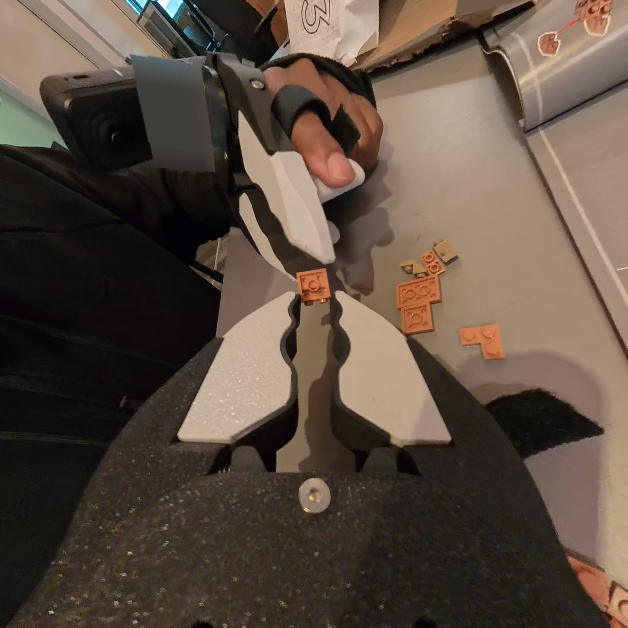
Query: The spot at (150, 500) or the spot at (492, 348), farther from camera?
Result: The spot at (492, 348)
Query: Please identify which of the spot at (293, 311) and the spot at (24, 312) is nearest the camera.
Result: The spot at (293, 311)
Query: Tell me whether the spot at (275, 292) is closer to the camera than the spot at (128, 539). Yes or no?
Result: No
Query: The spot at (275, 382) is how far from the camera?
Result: 0.077m
